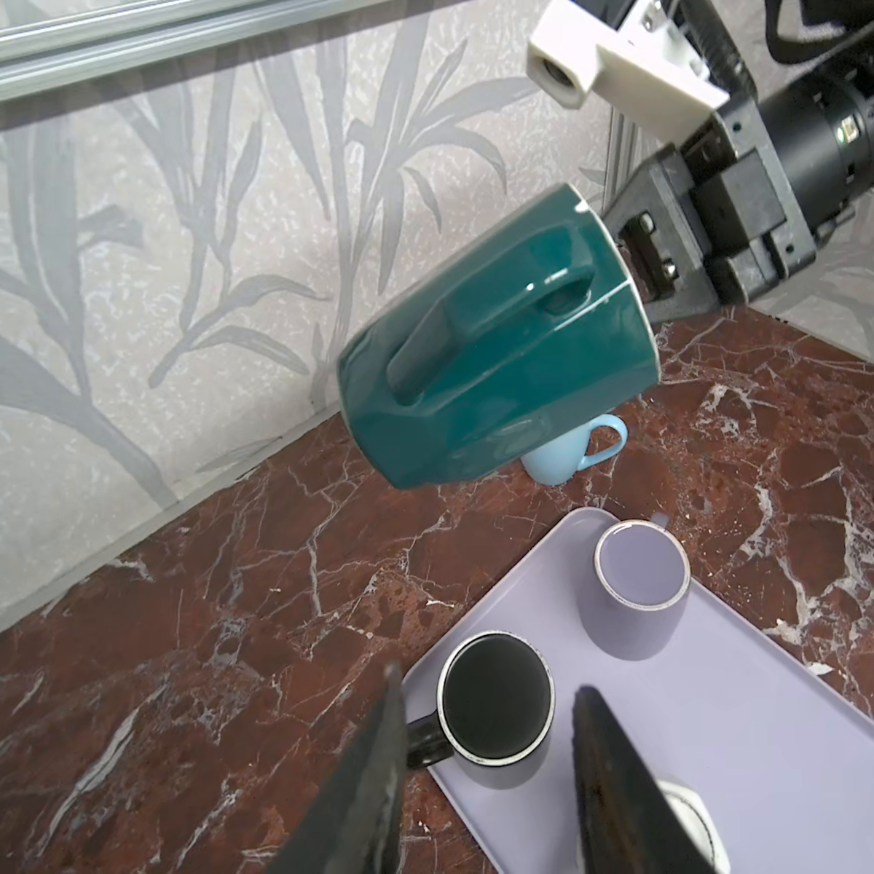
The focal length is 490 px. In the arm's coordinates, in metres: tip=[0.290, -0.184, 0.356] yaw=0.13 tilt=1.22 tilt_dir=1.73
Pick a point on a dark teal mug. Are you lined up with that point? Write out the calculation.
Dark teal mug: at (515, 347)
Spot straight below the gripper: (525, 864)
Gap right in the picture: about 0.008 m, after correcting for the viewing angle (in raw pixels, the point is left of the landing spot)
Gap up in the picture: about 0.098 m
Picture right, in the arm's axes = (cos(yaw), sin(yaw)) = (cos(0.13), sin(0.13)) = (0.992, 0.130)
Picture up, in the arm's axes = (-sin(yaw), cos(yaw)) = (-0.130, 0.992)
Move = gap right * picture right + gap up * picture up = 0.008 * (0.992, 0.130) + 0.098 * (-0.130, 0.992) = (-0.005, 0.098) m
Target = tip + move = (0.290, -0.184) + (-0.005, 0.098) = (0.285, -0.086) m
Distance to move = sqrt((-0.005)^2 + 0.098^2) = 0.098 m
Lined up (within 0.02 m)? 0.098 >= 0.02, so no
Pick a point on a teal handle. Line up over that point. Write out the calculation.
Teal handle: at (544, 271)
Spot straight below the gripper: (525, 864)
Gap right in the picture: about 0.017 m
Gap up in the picture: about 0.098 m
Picture right, in the arm's axes = (cos(yaw), sin(yaw)) = (cos(0.13), sin(0.13)) = (0.992, 0.130)
Picture up, in the arm's axes = (-sin(yaw), cos(yaw)) = (-0.130, 0.992)
Move = gap right * picture right + gap up * picture up = 0.017 * (0.992, 0.130) + 0.098 * (-0.130, 0.992) = (0.004, 0.099) m
Target = tip + move = (0.290, -0.184) + (0.004, 0.099) = (0.294, -0.085) m
Distance to move = sqrt(0.004^2 + 0.099^2) = 0.099 m
Lined up to begin with (within 0.02 m)? 0.099 >= 0.02, so no
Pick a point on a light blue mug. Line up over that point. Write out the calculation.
Light blue mug: at (558, 459)
Spot straight below the gripper: (525, 864)
Gap right in the picture: about 0.050 m
Gap up in the picture: about 0.299 m
Picture right, in the arm's axes = (cos(yaw), sin(yaw)) = (cos(0.13), sin(0.13)) = (0.992, 0.130)
Picture up, in the arm's axes = (-sin(yaw), cos(yaw)) = (-0.130, 0.992)
Move = gap right * picture right + gap up * picture up = 0.050 * (0.992, 0.130) + 0.299 * (-0.130, 0.992) = (0.011, 0.303) m
Target = tip + move = (0.290, -0.184) + (0.011, 0.303) = (0.301, 0.119) m
Distance to move = sqrt(0.011^2 + 0.303^2) = 0.303 m
Lined up to begin with (within 0.02 m)? 0.303 >= 0.02, so no
